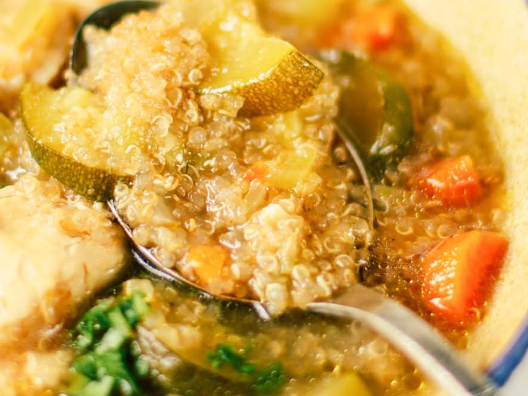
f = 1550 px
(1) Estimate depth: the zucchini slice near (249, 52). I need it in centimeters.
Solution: 31.3 cm
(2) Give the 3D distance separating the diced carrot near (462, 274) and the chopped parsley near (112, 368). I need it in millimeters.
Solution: 68 mm
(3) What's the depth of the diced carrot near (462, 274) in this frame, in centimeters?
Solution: 29.5 cm
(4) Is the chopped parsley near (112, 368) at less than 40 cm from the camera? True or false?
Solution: true
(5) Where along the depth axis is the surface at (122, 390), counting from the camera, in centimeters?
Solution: 28.3 cm
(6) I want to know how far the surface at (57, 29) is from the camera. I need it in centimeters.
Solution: 34.4 cm
